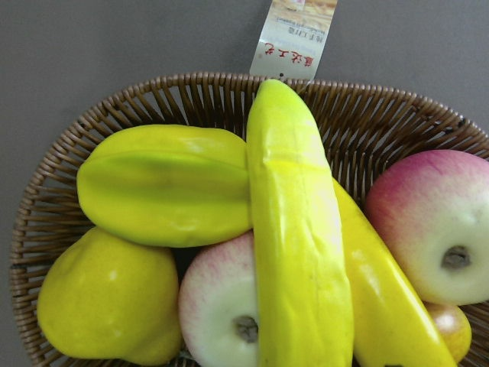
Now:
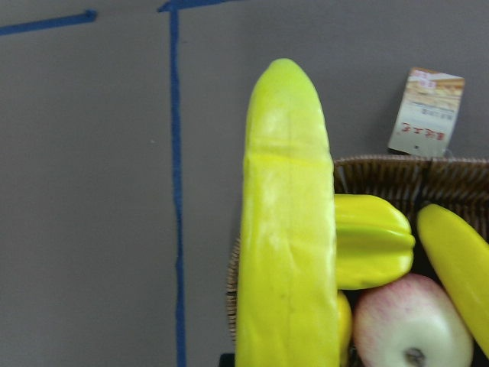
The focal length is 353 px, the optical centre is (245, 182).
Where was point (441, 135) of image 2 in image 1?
[308, 60]
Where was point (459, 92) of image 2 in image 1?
[331, 11]
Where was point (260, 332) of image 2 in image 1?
moved
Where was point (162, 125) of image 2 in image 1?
out of view
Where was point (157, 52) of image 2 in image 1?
out of view
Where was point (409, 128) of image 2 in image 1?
[273, 50]
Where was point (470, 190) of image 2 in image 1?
[332, 128]
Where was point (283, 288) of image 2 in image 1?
moved
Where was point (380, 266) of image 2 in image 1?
[217, 211]
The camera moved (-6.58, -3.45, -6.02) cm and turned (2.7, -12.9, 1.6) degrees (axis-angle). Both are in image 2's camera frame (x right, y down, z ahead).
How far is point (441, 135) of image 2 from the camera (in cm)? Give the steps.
Same point in image 1: (308, 60)
Lens distortion: small
With the camera's turn undone = (308, 60) rotated by (-2.7, 12.9, -1.6) degrees = (390, 68)
Disparity in y = 68 - 135 = -67 px
Pixels from centre = 68 - 182 = -114 px
Depth = (focal length * move down - pixels from centre * move ahead) / disparity = (353 * (-3.45) - (-114) * (-6.02)) / (-67) = (-1217.85 - 686.28) / (-67) = -1904.13 / (-67) = 28.4 cm
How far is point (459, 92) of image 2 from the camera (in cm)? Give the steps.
Same point in image 1: (331, 11)
Lens distortion: small
With the camera's turn undone = (331, 11) rotated by (-2.7, 12.9, -1.6) degrees = (413, 14)
Disparity in y = 14 - 92 = -78 px
Pixels from centre = 14 - 182 = -168 px
Depth = (focal length * move down - pixels from centre * move ahead) / disparity = (353 * (-3.45) - (-168) * (-6.02)) / (-78) = (-1217.85 - 1011.36) / (-78) = -2229.21 / (-78) = 28.6 cm
